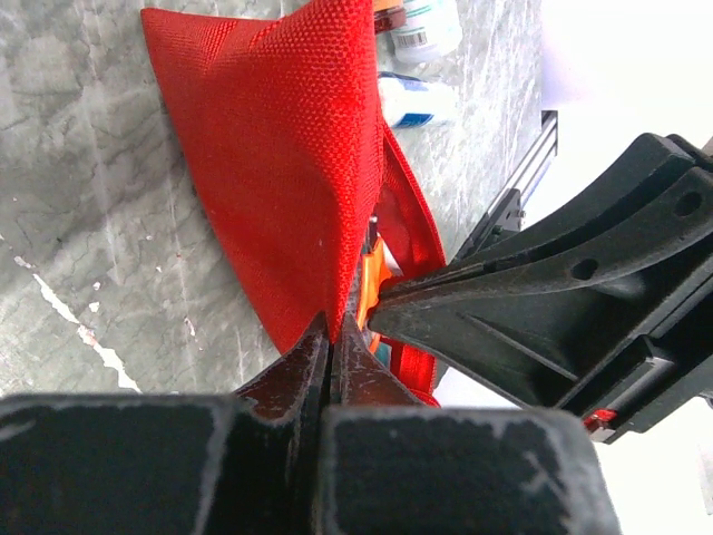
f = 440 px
point x=93, y=260 camera distance - 173 millimeters
point x=72, y=55 depth (from camera) - 154 millimeters
range to point x=85, y=168 - 164 millimeters
point x=494, y=312 camera depth - 160 millimeters
